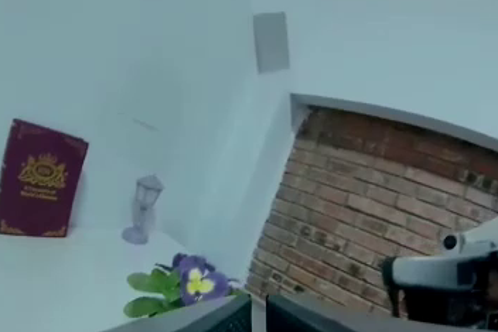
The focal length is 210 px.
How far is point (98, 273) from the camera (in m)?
0.34
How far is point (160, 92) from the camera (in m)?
0.53
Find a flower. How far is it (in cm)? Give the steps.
Position in the image: (201, 284)
Endpoints: (181, 287), (225, 277)
Size in the image = sqrt((225 - 181)^2 + (287 - 277)^2) = 45 px
Real size: about 4.4 cm
Distance from the camera = focal length * real size / size in the image = 210 * 4.4 / 45 = 20.5 cm
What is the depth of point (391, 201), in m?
0.70
